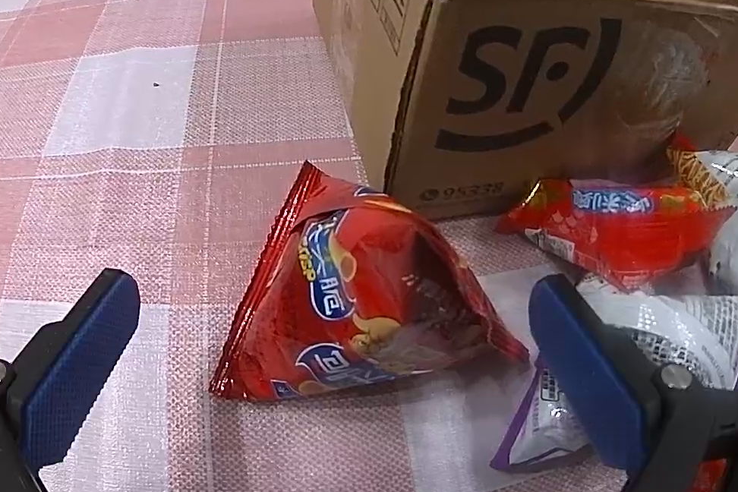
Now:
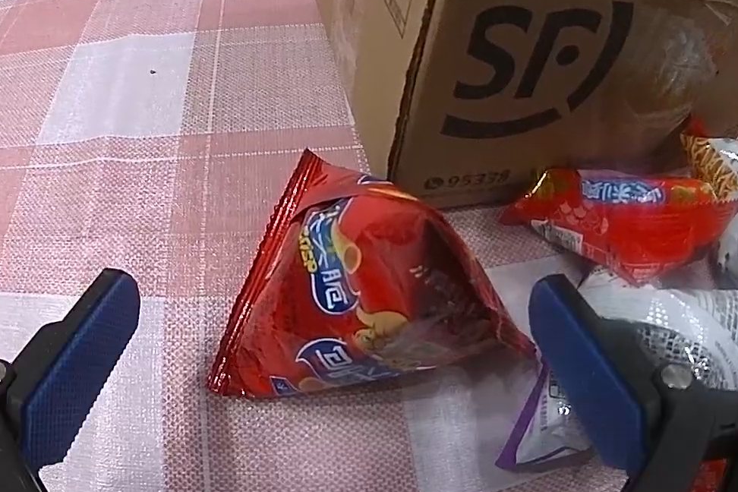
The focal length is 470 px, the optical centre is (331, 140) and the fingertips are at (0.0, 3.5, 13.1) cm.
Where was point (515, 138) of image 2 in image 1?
[508, 151]
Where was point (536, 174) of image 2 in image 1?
[529, 185]
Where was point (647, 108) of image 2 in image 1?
[637, 119]
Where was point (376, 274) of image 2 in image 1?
[370, 282]
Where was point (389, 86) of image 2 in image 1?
[385, 102]
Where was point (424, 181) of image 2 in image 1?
[420, 192]
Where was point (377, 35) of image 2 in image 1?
[374, 52]
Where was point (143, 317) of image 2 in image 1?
[147, 322]
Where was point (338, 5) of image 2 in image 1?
[336, 20]
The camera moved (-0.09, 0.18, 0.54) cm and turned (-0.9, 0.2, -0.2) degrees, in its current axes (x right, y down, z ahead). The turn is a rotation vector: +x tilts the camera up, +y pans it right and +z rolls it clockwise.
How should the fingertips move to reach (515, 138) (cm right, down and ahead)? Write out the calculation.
Same point in image 1: (508, 151)
Lens distortion: small
Corrected for the turn = (508, 151) rotated by (0.9, -0.2, 0.2) degrees = (506, 144)
Shift in x = 506 - 515 = -9 px, too small to triangulate
Depth ≈ 13.9 cm
Right of the camera ≈ 5.7 cm
Down from the camera ≈ -0.1 cm
Offset = (right, down, depth) - fingertips = (5.7, -0.1, 13.9) - (0.0, 3.5, 13.1) = (5.7, -3.6, 0.8) cm
Would closing now pinch that exact spot? no
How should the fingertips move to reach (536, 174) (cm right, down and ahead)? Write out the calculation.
Same point in image 1: (529, 185)
Lens distortion: small
Corrected for the turn = (529, 185) rotated by (0.9, -0.2, 0.2) degrees = (527, 178)
Shift in x = 527 - 536 = -9 px, too small to triangulate
Depth ≈ 15.9 cm
Right of the camera ≈ 7.4 cm
Down from the camera ≈ 1.2 cm
Offset = (right, down, depth) - fingertips = (7.4, 1.2, 15.9) - (0.0, 3.5, 13.1) = (7.4, -2.3, 2.8) cm
Would closing now pinch that exact spot? no
